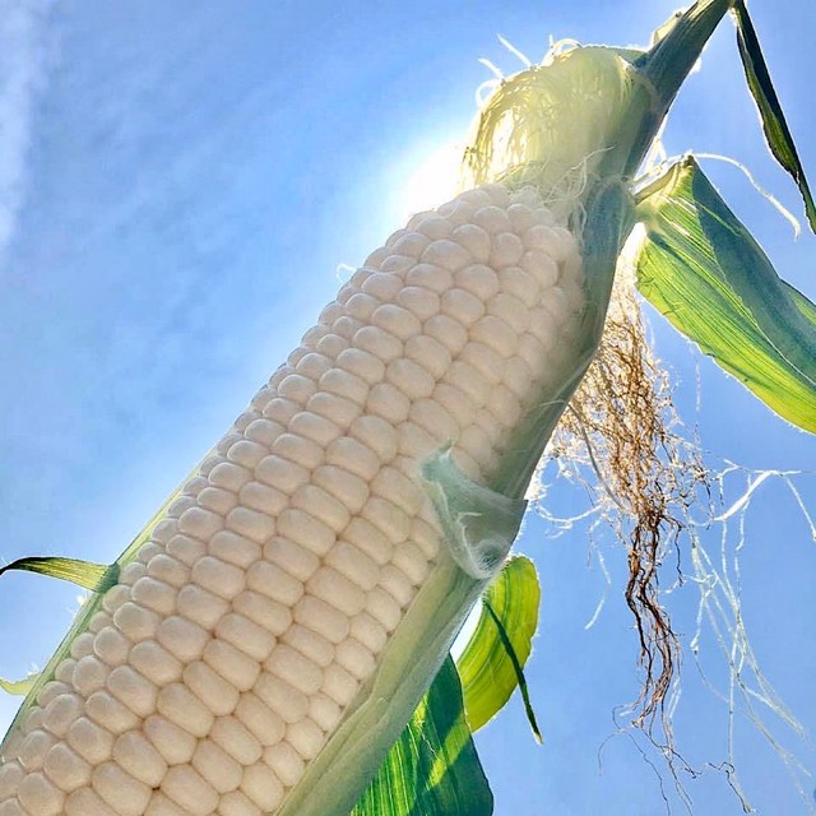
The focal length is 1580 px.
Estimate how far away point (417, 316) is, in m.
0.258
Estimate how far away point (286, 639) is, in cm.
23.4
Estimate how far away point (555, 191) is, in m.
0.277
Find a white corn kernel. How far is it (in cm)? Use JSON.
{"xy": [211, 689], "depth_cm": 23.0}
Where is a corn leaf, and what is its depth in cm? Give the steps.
Location: (501, 644)
Endpoints: (477, 729), (523, 556)
Span in pixels = sqrt((523 - 477)^2 + (729 - 556)^2) = 179 px
Physical span ≈ 3.6 cm
Distance = focal length * physical span / span in pixels = 1580 * 3.6 / 179 = 31.8 cm
